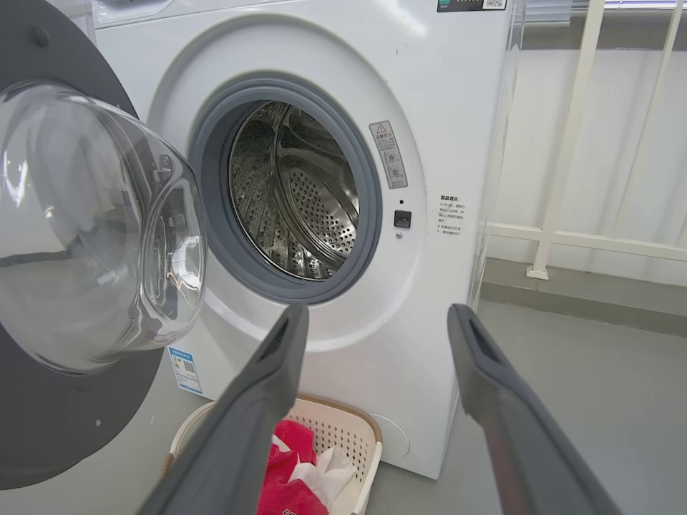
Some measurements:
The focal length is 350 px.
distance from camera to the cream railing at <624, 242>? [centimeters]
111.7
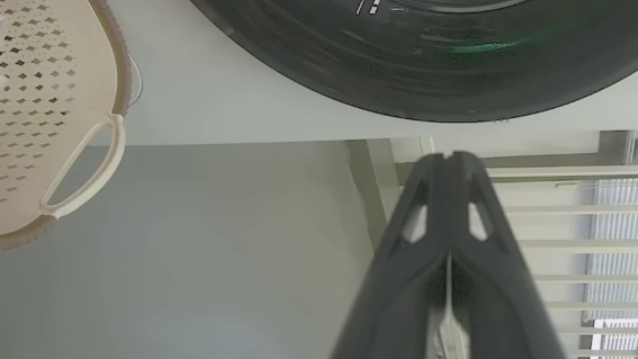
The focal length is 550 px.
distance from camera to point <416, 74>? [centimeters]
46.1
